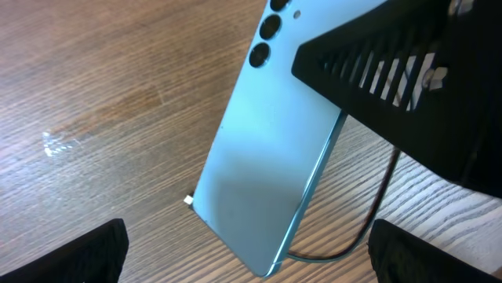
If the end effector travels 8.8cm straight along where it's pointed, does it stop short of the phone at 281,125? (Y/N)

N

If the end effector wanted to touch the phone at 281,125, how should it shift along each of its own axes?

right by 0.6in; up by 1.0in; forward by 1.7in

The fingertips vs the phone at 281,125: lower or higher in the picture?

lower

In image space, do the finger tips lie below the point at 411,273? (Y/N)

N

